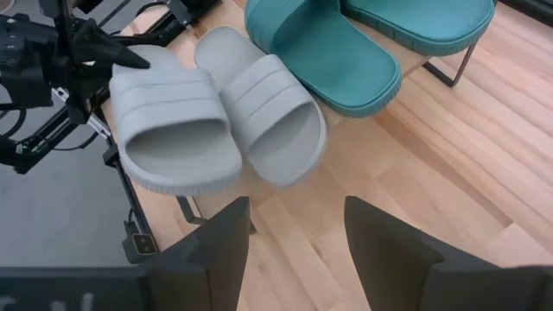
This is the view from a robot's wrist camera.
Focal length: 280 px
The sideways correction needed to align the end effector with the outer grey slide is 10.9 cm to the left.
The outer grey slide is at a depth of 27.1 cm.
